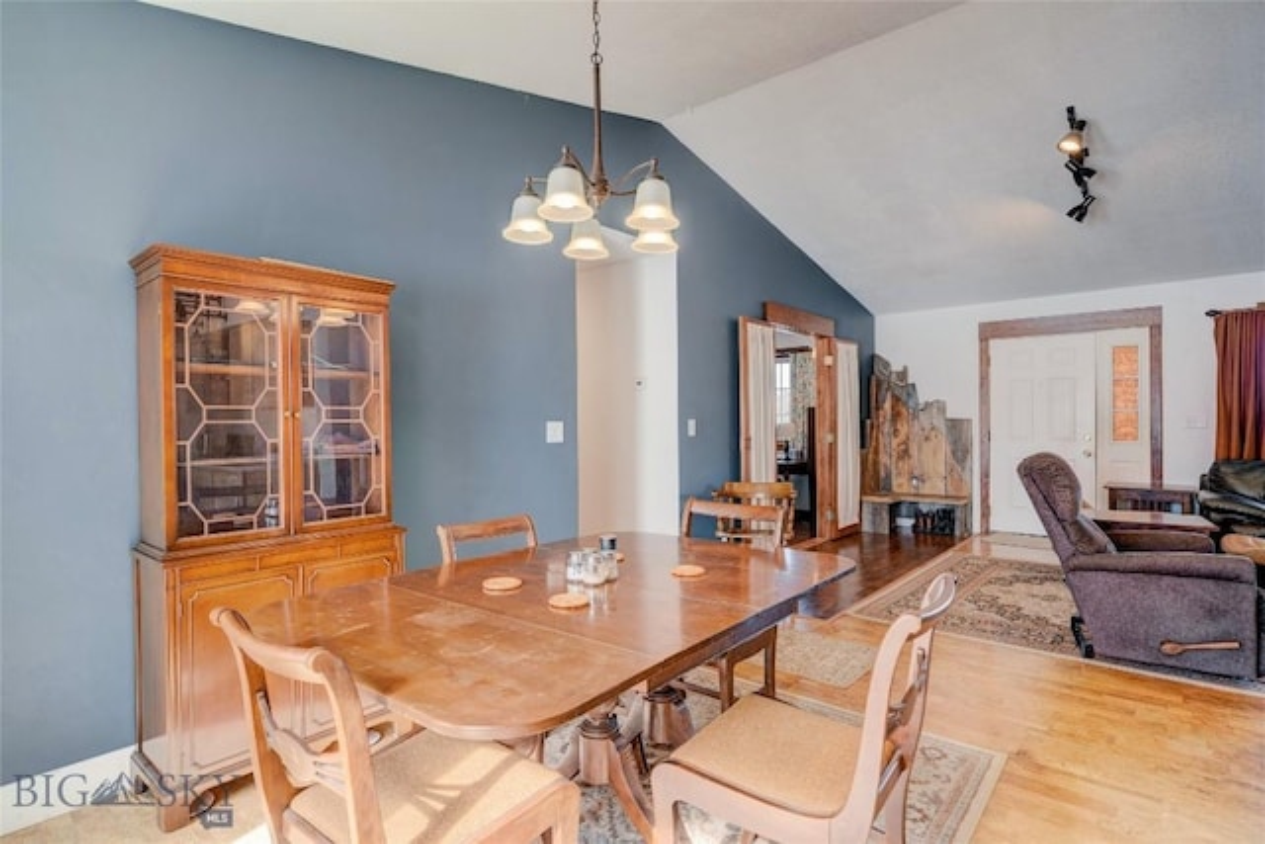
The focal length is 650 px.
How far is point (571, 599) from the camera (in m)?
1.670
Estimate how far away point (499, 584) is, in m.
1.838
